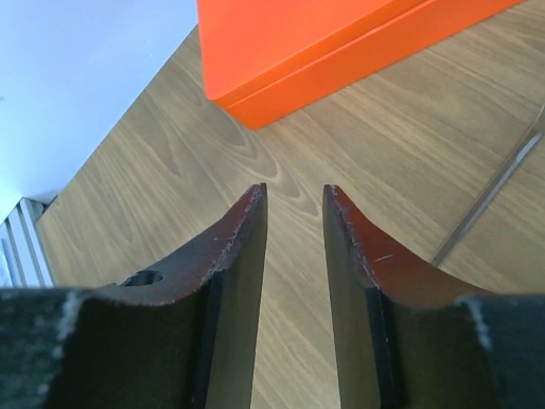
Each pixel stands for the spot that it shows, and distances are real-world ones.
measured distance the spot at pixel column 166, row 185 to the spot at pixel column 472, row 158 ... 13.5 inches
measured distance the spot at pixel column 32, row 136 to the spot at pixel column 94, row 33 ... 6.3 inches
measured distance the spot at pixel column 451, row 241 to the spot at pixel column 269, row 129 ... 9.0 inches
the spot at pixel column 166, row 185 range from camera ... 20.1 inches
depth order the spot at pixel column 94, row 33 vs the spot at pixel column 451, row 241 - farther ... the spot at pixel column 94, row 33
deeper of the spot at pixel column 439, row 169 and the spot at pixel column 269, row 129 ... the spot at pixel column 269, row 129
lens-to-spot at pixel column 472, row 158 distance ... 13.3 inches
